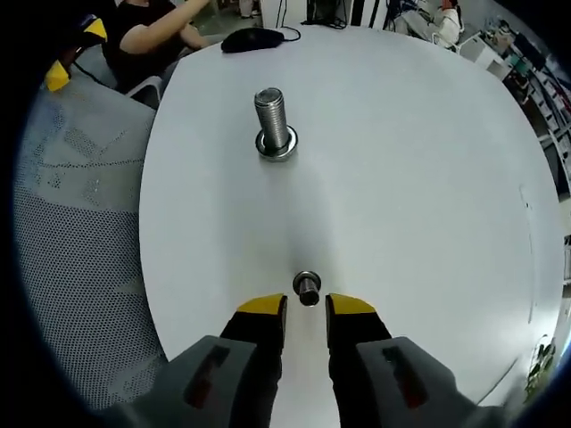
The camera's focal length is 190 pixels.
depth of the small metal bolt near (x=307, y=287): 11.7 cm.
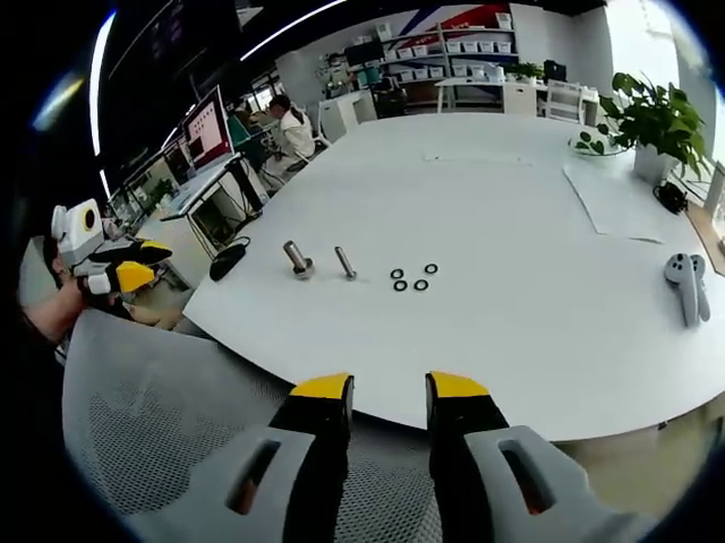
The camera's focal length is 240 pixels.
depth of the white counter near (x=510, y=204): 38.6 cm.
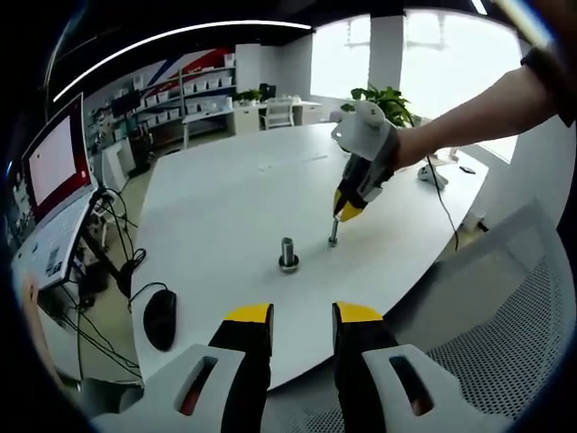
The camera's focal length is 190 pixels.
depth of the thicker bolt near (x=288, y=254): 32.0 cm.
